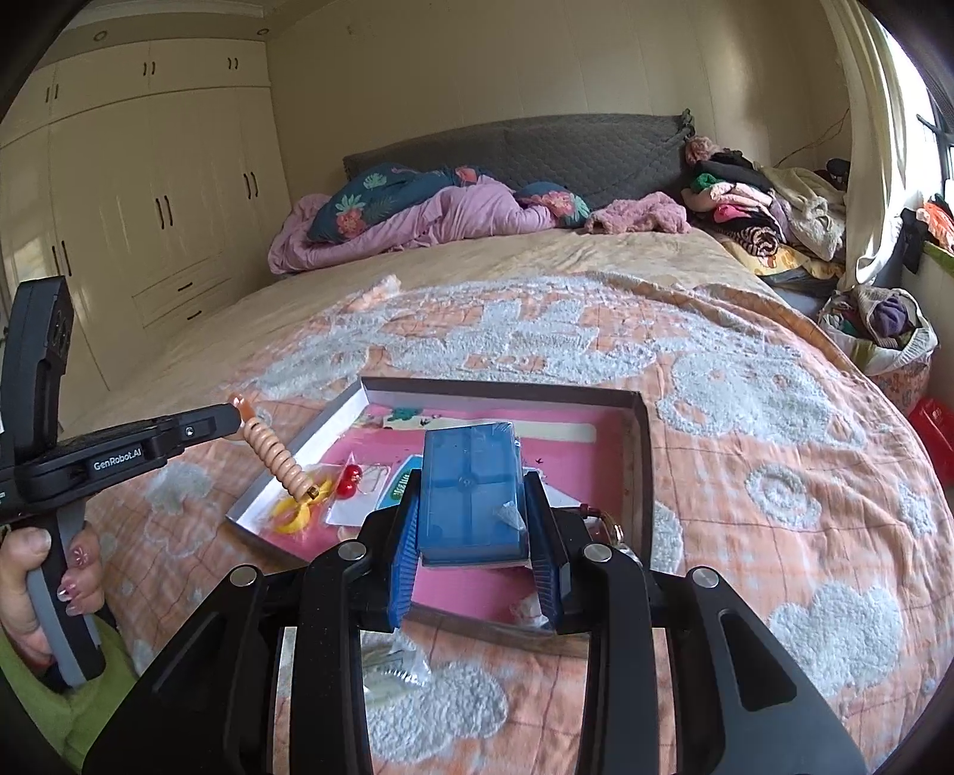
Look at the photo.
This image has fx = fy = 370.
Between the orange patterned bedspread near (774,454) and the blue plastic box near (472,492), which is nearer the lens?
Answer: The blue plastic box.
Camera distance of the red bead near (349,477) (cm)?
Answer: Approx. 28.6 cm.
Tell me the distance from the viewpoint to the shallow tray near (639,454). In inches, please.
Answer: Approx. 10.6 in.
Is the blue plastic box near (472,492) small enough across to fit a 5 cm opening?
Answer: Yes.
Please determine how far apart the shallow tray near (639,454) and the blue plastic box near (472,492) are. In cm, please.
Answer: Approx. 21.3 cm.
